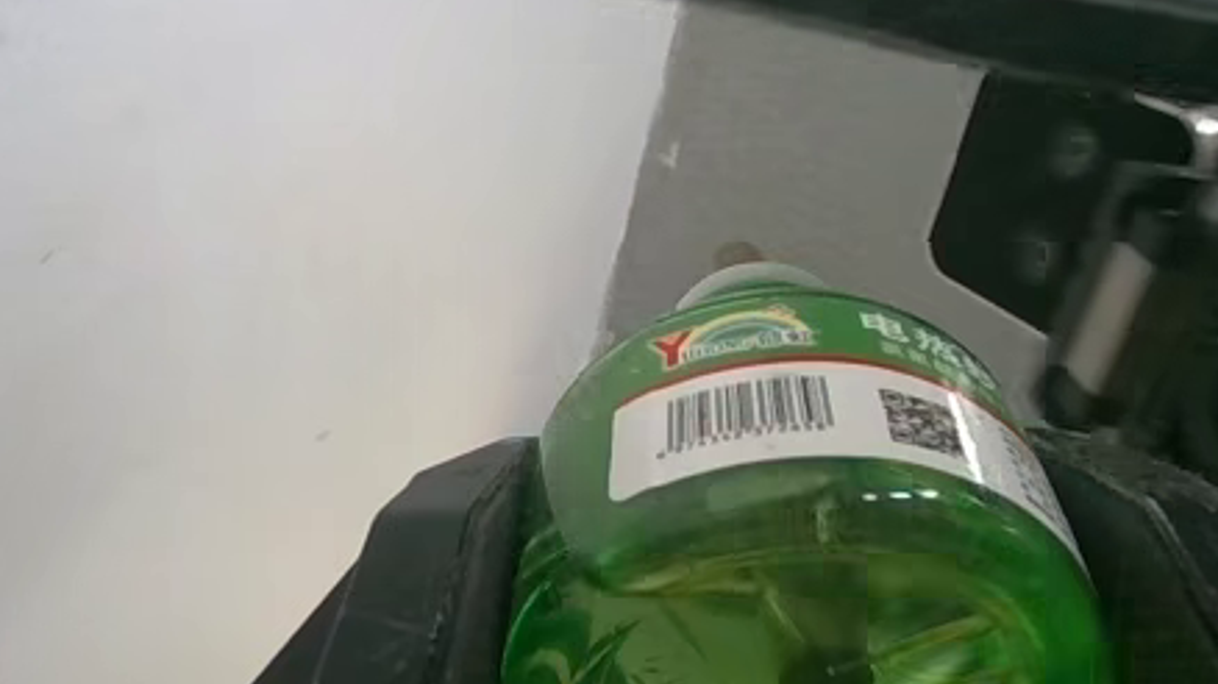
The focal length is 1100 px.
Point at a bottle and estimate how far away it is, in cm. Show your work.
Pixel: (799, 627)
Edges: (527, 534), (1108, 638)
Span in the image = √((1108 − 527)² + (638 − 534)²) = 590 px
Physical span ≈ 4.1 cm
Depth = focal length × physical span ÷ span in the image = 1100 × 4.1 ÷ 590 = 7.6 cm
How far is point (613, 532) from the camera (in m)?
0.072
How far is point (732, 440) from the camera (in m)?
0.074
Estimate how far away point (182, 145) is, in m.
0.270
